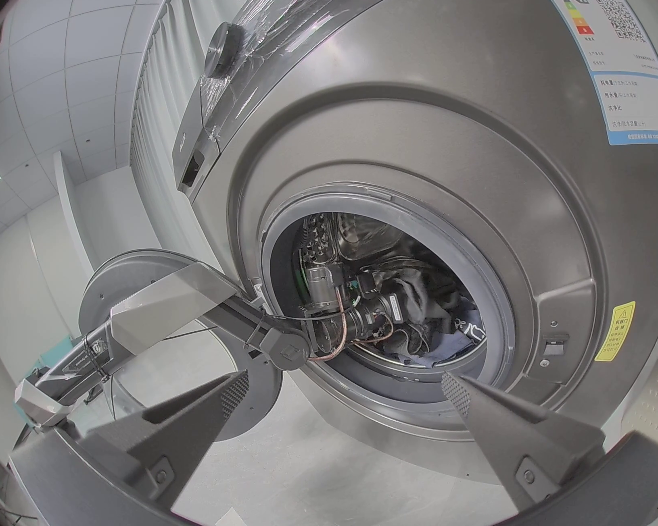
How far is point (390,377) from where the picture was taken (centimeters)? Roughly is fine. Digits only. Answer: 32
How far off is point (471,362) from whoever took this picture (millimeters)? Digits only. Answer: 218
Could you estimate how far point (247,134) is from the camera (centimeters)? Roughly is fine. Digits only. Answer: 18
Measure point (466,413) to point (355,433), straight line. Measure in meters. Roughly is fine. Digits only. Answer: 0.54
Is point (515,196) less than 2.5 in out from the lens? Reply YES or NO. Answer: NO
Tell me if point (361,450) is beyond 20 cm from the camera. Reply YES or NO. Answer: YES
